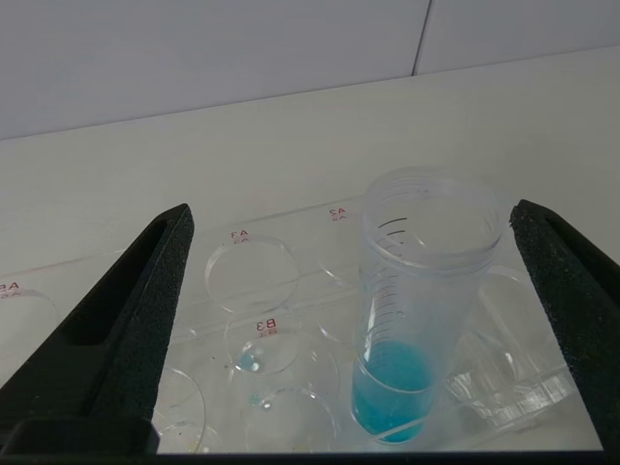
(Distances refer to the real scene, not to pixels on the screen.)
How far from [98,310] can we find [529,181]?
28.2cm

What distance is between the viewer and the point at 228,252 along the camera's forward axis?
0.235 meters

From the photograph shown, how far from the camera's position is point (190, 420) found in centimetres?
17.9

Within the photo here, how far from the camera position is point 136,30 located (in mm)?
255

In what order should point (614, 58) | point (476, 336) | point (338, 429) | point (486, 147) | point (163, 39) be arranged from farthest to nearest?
point (614, 58) > point (486, 147) > point (163, 39) > point (476, 336) > point (338, 429)

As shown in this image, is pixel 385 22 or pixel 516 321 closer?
pixel 516 321

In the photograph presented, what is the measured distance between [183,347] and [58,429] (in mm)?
144

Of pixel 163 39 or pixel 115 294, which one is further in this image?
pixel 163 39

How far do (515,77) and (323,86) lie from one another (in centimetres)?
17.4

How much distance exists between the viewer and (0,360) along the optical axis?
0.193 meters

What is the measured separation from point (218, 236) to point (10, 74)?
16.1 centimetres

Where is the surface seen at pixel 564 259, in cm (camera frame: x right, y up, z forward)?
(5.8, -0.6, 9.2)

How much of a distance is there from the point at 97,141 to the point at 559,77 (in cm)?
38.4

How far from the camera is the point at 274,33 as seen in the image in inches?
11.24

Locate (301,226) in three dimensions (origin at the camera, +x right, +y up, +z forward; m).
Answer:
(-0.004, 0.004, 0.249)

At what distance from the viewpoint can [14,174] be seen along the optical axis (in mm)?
264

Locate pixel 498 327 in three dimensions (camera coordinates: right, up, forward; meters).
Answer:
(0.098, -0.049, 0.213)

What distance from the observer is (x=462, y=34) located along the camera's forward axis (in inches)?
13.20

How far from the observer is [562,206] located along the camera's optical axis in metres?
0.267

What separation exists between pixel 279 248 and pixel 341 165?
8.0 cm

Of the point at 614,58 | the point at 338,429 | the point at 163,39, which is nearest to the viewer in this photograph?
the point at 338,429

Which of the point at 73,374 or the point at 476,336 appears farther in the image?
the point at 476,336

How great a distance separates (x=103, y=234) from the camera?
0.784 ft
